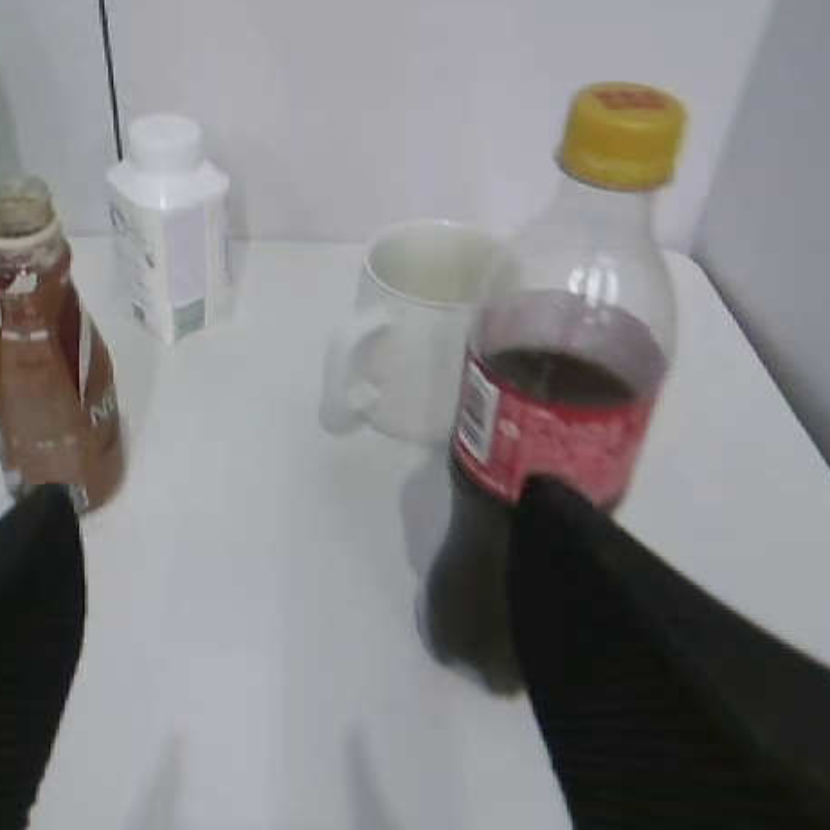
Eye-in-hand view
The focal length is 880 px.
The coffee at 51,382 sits 25.1cm from the gripper's fingertips.
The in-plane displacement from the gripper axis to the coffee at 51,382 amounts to 9.5cm left and 7.8cm down.
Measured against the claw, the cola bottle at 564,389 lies right.
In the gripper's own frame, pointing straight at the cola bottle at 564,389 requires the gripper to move down.
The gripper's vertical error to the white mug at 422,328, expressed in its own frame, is 7.8cm down.
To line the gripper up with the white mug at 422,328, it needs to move 6.1cm right.
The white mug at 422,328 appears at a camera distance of 40.3cm.
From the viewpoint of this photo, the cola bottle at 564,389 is 25.6cm away.
